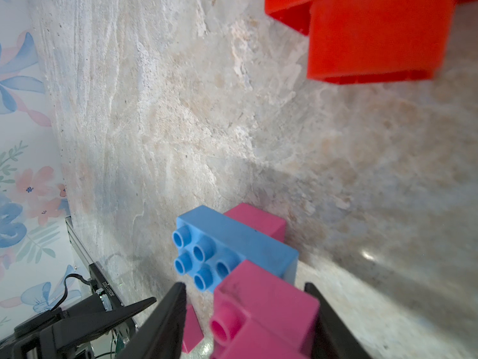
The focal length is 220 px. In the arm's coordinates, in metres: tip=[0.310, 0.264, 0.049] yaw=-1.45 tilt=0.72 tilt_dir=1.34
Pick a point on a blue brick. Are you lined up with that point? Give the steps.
Blue brick: at (215, 242)
Where the gripper would land if lowered straight down: (289, 255)
Offset right in the image ≈ -0.020 m
Offset up in the image ≈ 0.017 m
Image right, in the arm's axes = (cos(yaw), sin(yaw)) = (cos(-1.45), sin(-1.45)) = (0.121, -0.993)
Image up, in the arm's axes = (-sin(yaw), cos(yaw)) = (0.993, 0.121)
Move = offset right × image right + offset up × image up = -0.020 × (0.121, -0.993) + 0.017 × (0.993, 0.121) = (0.014, 0.022) m
Goal = tip + move = (0.310, 0.264) + (0.014, 0.022) = (0.324, 0.286) m
Length of the move = √(0.014² + 0.022²) = 0.026 m
Lined up (within 0.02 m)? 0.026 ≥ 0.02, so no
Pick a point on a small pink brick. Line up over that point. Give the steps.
Small pink brick: at (268, 223)
Where the gripper would land if lowered straight down: (289, 255)
Offset right in the image ≈ -0.009 m
Offset up in the image ≈ 0.018 m
Image right, in the arm's axes = (cos(yaw), sin(yaw)) = (cos(-1.45), sin(-1.45)) = (0.121, -0.993)
Image up, in the arm's axes = (-sin(yaw), cos(yaw)) = (0.993, 0.121)
Move = offset right × image right + offset up × image up = -0.009 × (0.121, -0.993) + 0.018 × (0.993, 0.121) = (0.017, 0.011) m
Goal = tip + move = (0.310, 0.264) + (0.017, 0.011) = (0.327, 0.275) m
Length of the move = √(0.017² + 0.011²) = 0.02025 m
Lined up before the move (within 0.02 m)? 0.02025 ≥ 0.02, so no
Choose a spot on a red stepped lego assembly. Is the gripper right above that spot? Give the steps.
Red stepped lego assembly: at (377, 24)
Where the gripper would land if lowered straight down: (289, 255)
Offset right in the image ≈ 0.037 m
Offset up in the image ≈ 0.091 m
Image right, in the arm's axes = (cos(yaw), sin(yaw)) = (cos(-1.45), sin(-1.45)) = (0.121, -0.993)
Image up, in the arm's axes = (-sin(yaw), cos(yaw)) = (0.993, 0.121)
Move = offset right × image right + offset up × image up = 0.037 × (0.121, -0.993) + 0.091 × (0.993, 0.121) = (0.095, -0.026) m
Goal = tip + move = (0.310, 0.264) + (0.095, -0.026) = (0.405, 0.238) m
Length of the move = √(0.095² + (-0.026)²) = 0.098 m
Lined up (within 0.02 m)? 0.098 ≥ 0.02, so no
